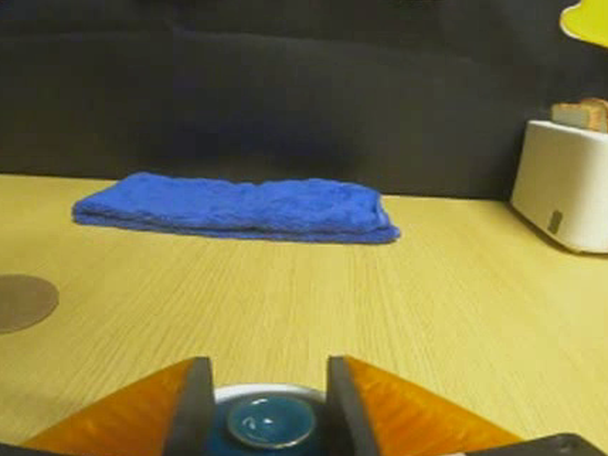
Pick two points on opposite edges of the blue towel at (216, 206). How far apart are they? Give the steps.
Physical size ≈ 37.3 cm
Edge pixels: (78, 202), (384, 212)
Apparent size = √((384 − 78)² + (212 − 202)²) = 306 px
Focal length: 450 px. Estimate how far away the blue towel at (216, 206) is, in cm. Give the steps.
Depth = focal length × physical size ÷ apparent size = 450 × 37.3 ÷ 306 = 54.9 cm
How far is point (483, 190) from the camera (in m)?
0.631
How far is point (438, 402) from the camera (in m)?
0.107
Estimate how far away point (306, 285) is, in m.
0.373
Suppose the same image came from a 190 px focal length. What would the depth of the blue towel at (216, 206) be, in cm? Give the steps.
Depth = focal length × physical size ÷ apparent size = 190 × 37.3 ÷ 306 = 23.2 cm
